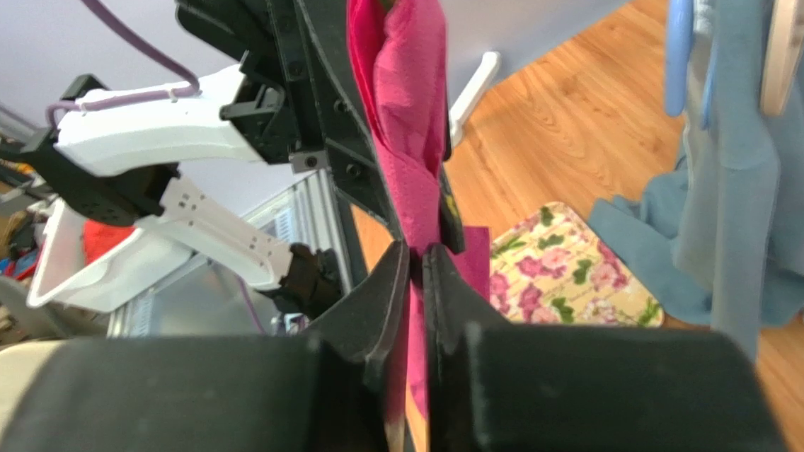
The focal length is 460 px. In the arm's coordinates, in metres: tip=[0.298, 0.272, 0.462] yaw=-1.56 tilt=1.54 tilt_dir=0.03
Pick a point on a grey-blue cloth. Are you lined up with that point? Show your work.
Grey-blue cloth: pixel (724, 286)
Where the gripper would land if lowered straight down: (413, 250)
Offset right in the picture ≈ 0.124 m
Offset up in the picture ≈ 0.059 m (measured parallel to the ground, though from here the point appears below the landing spot)
Picture right, in the arm's axes = (cos(yaw), sin(yaw)) = (cos(-1.56), sin(-1.56)) = (0.011, -1.000)
Picture up, in the arm's axes = (-sin(yaw), cos(yaw)) = (1.000, 0.011)
Move = offset right * picture right + offset up * picture up = 0.124 * (0.011, -1.000) + 0.059 * (1.000, 0.011) = (0.060, -0.123) m
New position = tip + move = (0.298, 0.272) + (0.060, -0.123) = (0.358, 0.149) m
Length of the move = sqrt(0.060^2 + (-0.123)^2) = 0.137 m
Lined up (within 0.02 m)? 0.137 >= 0.02, so no
